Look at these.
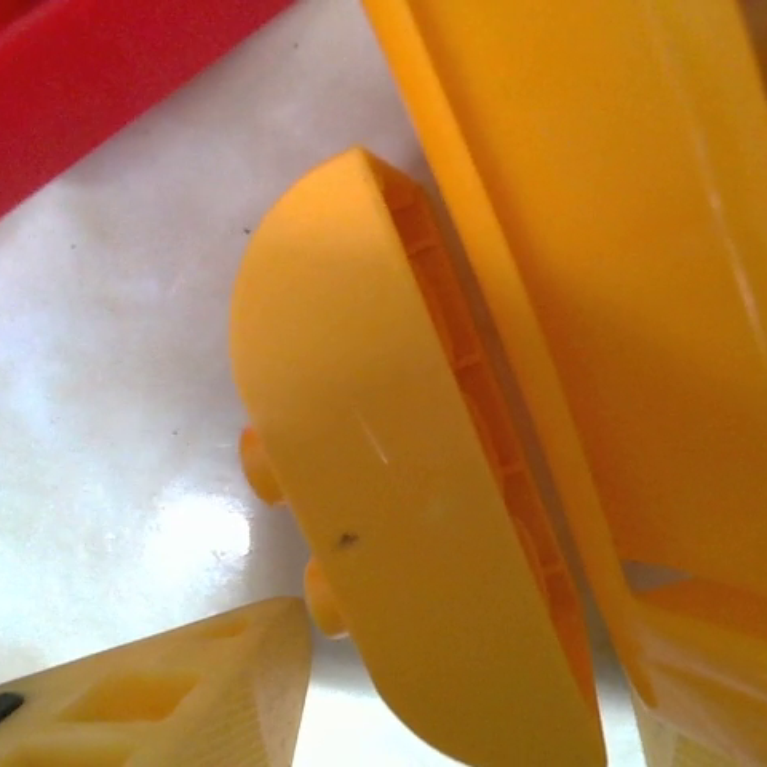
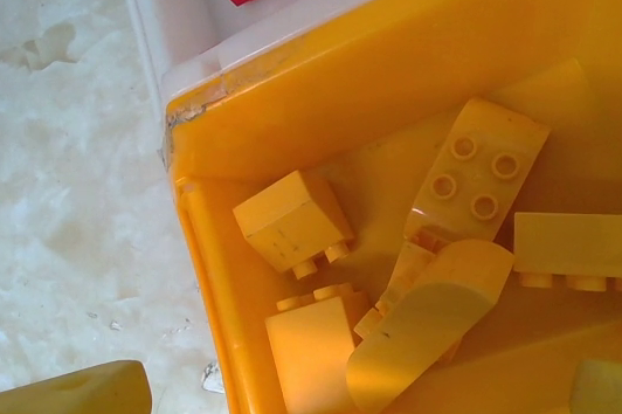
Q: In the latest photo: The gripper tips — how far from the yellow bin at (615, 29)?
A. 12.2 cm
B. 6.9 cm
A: A
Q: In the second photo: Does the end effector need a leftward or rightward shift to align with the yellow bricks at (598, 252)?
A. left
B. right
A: B
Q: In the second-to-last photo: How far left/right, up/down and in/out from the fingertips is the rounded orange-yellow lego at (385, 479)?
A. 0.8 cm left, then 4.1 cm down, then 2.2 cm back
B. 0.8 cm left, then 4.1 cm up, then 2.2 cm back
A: B
